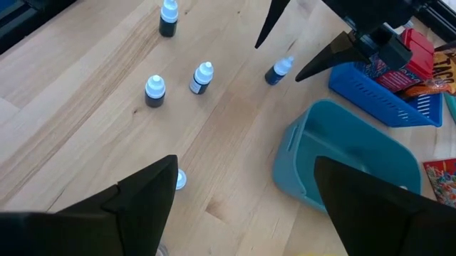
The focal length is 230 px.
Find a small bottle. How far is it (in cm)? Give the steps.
Pixel: (281, 68)
Endpoints: (267, 82), (292, 57)
Apparent size = sqrt((292 - 267)^2 + (82 - 57)^2) = 35 px
True size ≈ 4.4 cm
Depth = focal length * true size / apparent size = 230 * 4.4 / 35 = 28.9 cm
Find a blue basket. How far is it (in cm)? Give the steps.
Pixel: (400, 114)
Endpoints: (330, 80), (441, 119)
Apparent size = sqrt((441 - 330)^2 + (119 - 80)^2) = 118 px
True size ≈ 14.9 cm
Depth = focal length * true size / apparent size = 230 * 14.9 / 118 = 29.0 cm
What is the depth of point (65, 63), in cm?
22.6
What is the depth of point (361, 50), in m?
0.231
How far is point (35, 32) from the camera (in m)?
0.226
